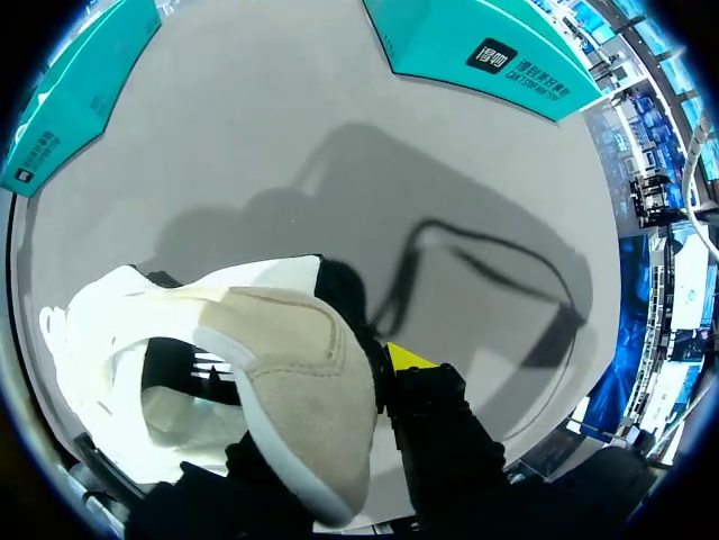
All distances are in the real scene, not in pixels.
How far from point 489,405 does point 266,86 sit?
451mm

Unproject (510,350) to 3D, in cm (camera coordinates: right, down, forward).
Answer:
(17.7, 11.1, 23.4)

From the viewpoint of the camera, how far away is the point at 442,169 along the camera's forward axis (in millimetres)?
225

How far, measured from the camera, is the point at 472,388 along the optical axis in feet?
0.720

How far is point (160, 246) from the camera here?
16.1 cm

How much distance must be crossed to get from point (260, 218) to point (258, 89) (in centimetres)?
14.9

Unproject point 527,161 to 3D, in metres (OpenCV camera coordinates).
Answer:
(0.232, -0.139, 0.260)

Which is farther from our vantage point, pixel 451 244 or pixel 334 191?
pixel 451 244

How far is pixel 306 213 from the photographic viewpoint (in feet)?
0.636

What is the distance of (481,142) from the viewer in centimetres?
24.2

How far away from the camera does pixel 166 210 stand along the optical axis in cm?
16.4

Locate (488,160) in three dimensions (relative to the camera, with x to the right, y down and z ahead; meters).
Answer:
(0.148, -0.119, 0.241)

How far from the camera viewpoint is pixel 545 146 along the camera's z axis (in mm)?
277

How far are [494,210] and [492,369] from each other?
0.183 meters

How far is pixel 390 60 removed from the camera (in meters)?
0.215

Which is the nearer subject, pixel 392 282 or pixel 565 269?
pixel 392 282

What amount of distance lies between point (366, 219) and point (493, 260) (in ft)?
0.479

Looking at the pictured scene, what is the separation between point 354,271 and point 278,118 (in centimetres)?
16.5

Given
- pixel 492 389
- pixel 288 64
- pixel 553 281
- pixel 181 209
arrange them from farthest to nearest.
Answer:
pixel 553 281
pixel 492 389
pixel 288 64
pixel 181 209

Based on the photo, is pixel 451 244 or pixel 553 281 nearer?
pixel 451 244

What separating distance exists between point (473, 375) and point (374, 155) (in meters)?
0.251

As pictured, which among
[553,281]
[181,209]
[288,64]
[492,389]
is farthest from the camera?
[553,281]

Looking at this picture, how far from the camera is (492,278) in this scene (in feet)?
0.759
